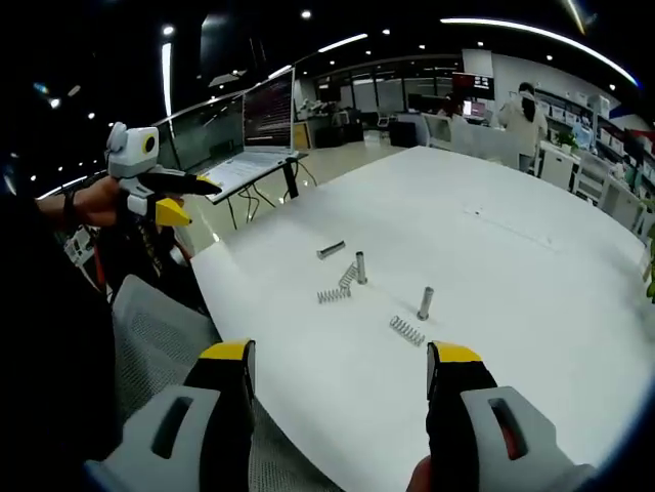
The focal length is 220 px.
The upright pin at (425, 301) lies at roughly 255 mm from the camera.
The spring at (406, 328) appears at a camera distance of 269 mm.
The point at (320, 121) appears at a camera distance of 4593 mm.
The segment joining the upright pin at (425, 301) and the spring at (406, 328) has a length of 46 mm.
